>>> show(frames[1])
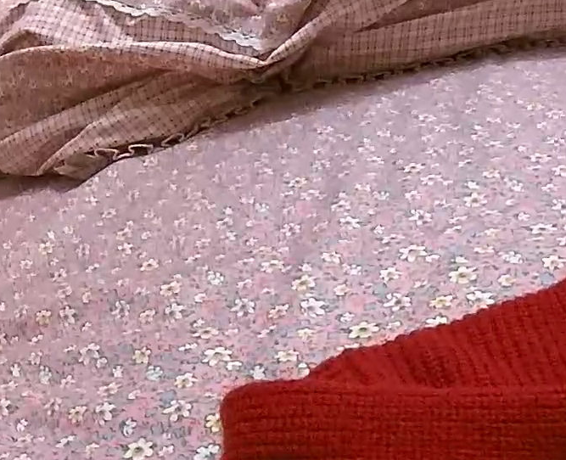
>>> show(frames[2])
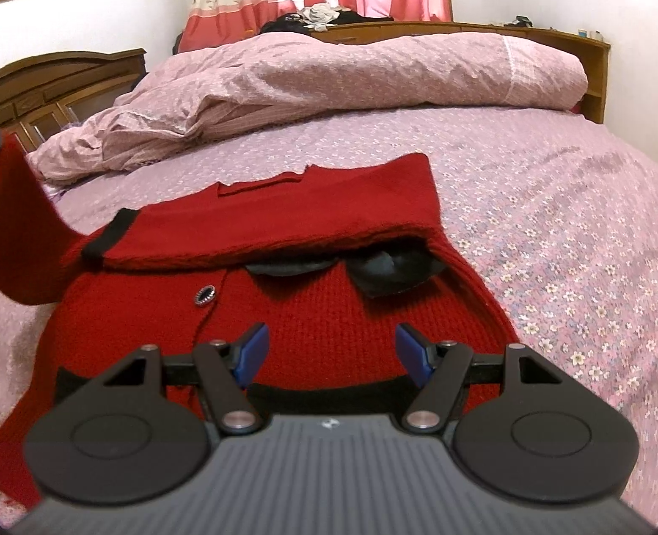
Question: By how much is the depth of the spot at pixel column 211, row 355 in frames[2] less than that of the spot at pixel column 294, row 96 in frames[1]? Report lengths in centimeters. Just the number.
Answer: 42.9

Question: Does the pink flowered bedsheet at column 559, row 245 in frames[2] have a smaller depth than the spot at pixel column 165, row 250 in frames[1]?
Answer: yes

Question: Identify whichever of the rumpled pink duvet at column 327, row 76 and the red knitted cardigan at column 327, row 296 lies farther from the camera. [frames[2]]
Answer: rumpled pink duvet

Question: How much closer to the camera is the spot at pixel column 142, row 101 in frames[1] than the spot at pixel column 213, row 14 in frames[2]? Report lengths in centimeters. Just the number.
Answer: 134.5

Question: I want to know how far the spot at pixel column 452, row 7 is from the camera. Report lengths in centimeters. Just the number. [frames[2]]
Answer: 183.0

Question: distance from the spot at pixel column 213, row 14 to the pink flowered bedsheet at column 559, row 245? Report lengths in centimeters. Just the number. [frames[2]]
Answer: 287.4

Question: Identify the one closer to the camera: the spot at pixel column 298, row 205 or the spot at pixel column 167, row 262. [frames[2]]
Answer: spot at pixel column 167, row 262

